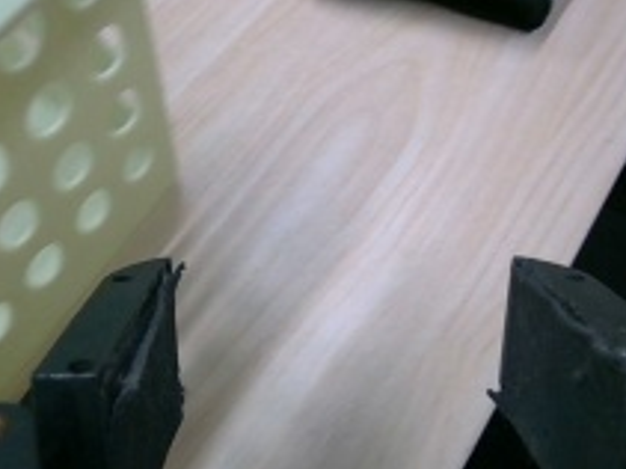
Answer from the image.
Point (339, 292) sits 14 cm from the camera.
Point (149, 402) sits 8 cm from the camera.
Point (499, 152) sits 17 cm from the camera.
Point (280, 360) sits 14 cm from the camera.
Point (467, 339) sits 14 cm from the camera.
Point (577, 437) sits 8 cm from the camera.
